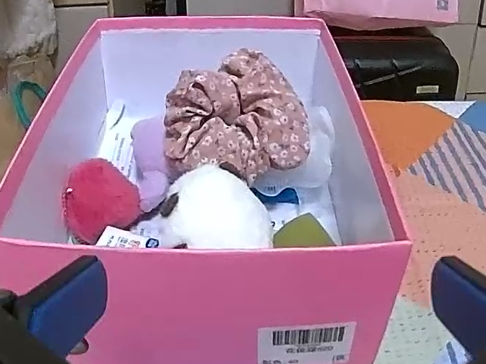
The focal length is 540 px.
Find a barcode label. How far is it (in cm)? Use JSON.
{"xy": [308, 337], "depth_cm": 26.1}
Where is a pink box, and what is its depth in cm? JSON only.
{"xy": [185, 305], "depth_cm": 24.3}
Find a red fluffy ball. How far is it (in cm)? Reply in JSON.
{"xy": [102, 196], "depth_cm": 36.9}
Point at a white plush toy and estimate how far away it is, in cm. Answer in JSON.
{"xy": [218, 214], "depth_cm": 31.2}
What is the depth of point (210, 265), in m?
0.229
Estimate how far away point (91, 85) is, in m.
0.444
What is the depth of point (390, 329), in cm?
32.2
